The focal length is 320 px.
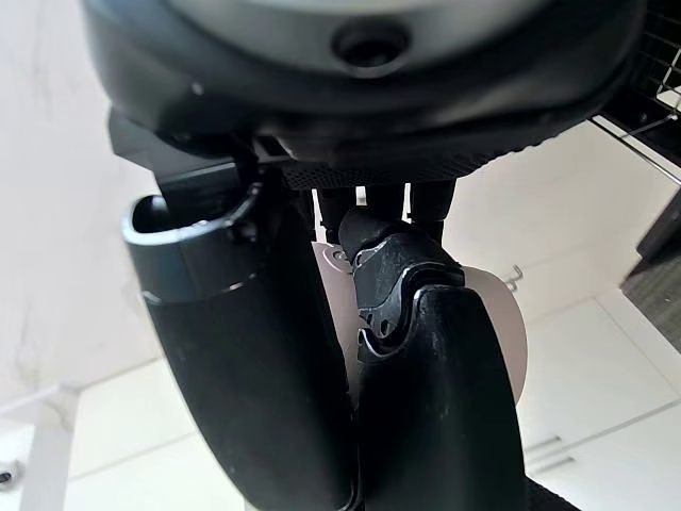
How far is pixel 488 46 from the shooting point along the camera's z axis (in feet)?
0.147

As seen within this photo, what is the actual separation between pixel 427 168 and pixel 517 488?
71 millimetres

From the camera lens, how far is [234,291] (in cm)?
5.4

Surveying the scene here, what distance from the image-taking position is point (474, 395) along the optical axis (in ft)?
0.230

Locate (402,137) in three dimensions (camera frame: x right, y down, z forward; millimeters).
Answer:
(11, -23, 56)

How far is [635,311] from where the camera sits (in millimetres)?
985

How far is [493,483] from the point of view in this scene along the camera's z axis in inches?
2.67

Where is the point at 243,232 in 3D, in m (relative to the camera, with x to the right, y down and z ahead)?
(-0.016, -0.006, 0.053)

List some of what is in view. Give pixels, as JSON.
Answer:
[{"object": "cup", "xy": [500, 319]}]

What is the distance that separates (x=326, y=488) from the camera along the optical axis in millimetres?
71

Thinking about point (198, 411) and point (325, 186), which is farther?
point (325, 186)

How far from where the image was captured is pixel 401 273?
2.78 inches

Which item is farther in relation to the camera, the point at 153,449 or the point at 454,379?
the point at 153,449

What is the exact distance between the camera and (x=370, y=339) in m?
0.071

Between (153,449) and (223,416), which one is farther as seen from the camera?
(153,449)

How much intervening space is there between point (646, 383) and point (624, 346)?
10.9 centimetres

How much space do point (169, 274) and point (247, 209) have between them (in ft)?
0.053
